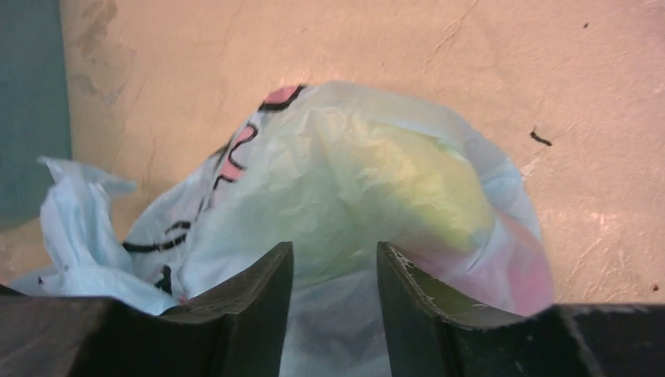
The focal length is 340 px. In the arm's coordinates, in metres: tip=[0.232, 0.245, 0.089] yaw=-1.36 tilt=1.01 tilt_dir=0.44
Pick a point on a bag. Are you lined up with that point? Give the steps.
Bag: pixel (259, 188)
Spot straight below the gripper: (334, 253)
Error right in the image ≈ -0.028 m
Error up in the image ≈ 0.027 m
Image right, in the arm's axes = (cos(yaw), sin(yaw)) = (cos(-1.36), sin(-1.36)) = (0.209, -0.978)
Image up, in the arm's axes = (-sin(yaw), cos(yaw)) = (0.978, 0.209)
Move = error right · image right + error up · image up = -0.028 · (0.209, -0.978) + 0.027 · (0.978, 0.209) = (0.021, 0.033) m
Target = tip + move = (0.232, 0.245) + (0.021, 0.033) = (0.253, 0.278) m
Length of the move = √(0.021² + 0.033²) = 0.039 m
Lined up (within 0.02 m)? 0.039 ≥ 0.02, so no
